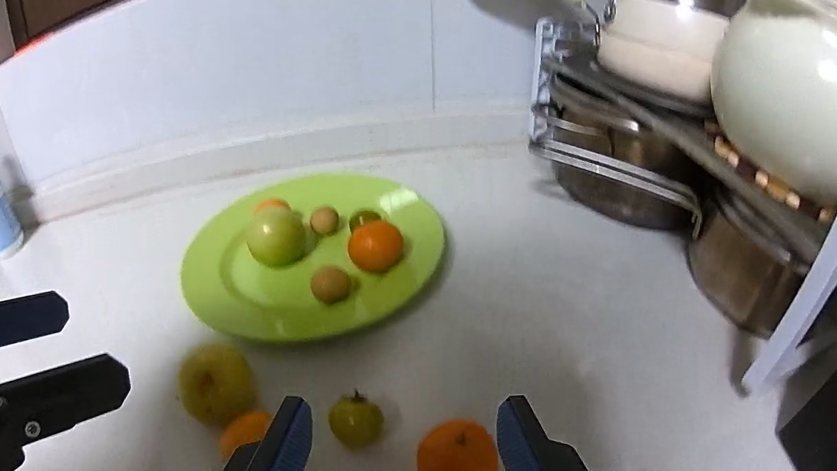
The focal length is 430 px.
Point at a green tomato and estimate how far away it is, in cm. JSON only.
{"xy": [354, 420], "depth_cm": 21.5}
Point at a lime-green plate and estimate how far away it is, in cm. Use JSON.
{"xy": [202, 291], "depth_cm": 30.6}
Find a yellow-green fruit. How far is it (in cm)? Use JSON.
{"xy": [215, 383], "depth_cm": 21.2}
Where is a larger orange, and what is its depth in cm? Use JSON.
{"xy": [457, 458], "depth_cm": 18.7}
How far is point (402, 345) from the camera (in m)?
0.28
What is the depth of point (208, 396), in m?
0.21
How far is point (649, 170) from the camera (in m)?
0.33
